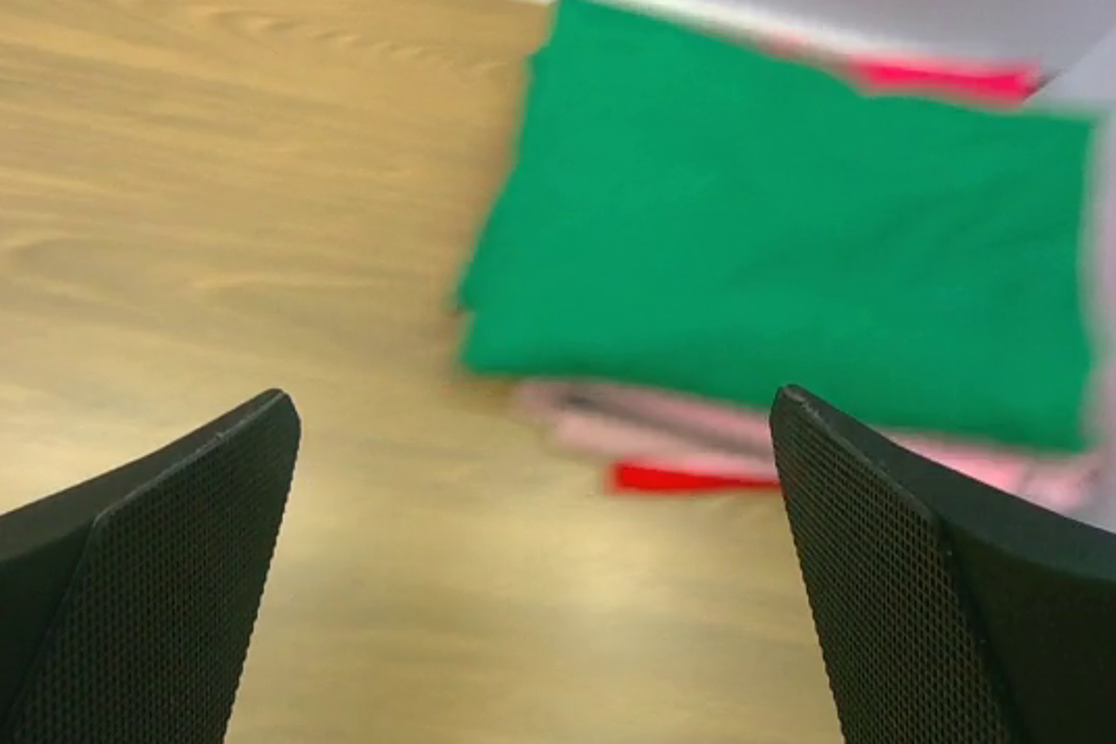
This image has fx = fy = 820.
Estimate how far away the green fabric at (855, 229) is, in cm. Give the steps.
True span ≈ 25.2 cm
Edge pixels: (508, 181), (1078, 260)
Span in pixels = √((1078 − 508)² + (260 − 181)²) = 575 px
Distance = focal length × true span ÷ span in pixels = 820 × 25.2 ÷ 575 = 35.9 cm
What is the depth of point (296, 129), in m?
0.47
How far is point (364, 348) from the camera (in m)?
0.43
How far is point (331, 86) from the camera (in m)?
0.49
